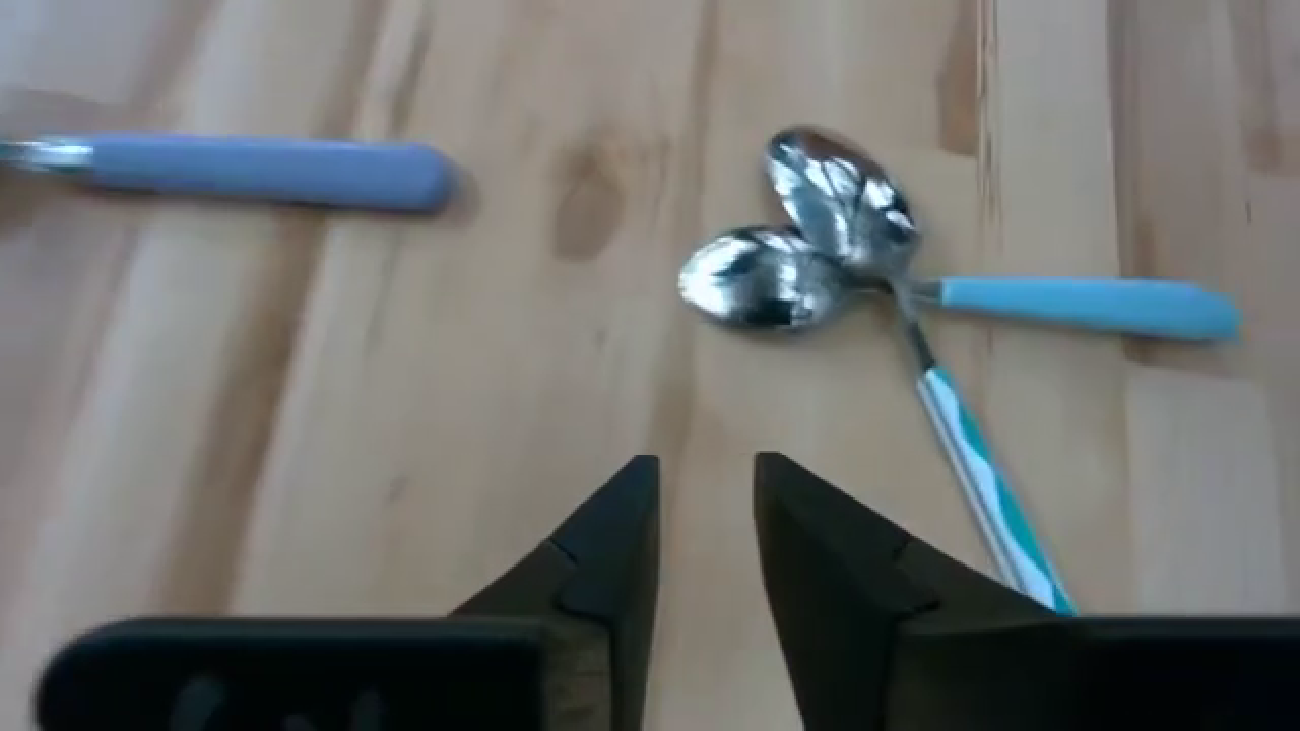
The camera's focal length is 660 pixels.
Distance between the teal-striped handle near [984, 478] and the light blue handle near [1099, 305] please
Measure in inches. 2.3 inches
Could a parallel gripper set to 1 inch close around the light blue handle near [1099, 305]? yes
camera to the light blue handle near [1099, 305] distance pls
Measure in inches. 6.9 inches
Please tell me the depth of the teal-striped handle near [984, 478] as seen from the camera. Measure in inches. 6.5 inches
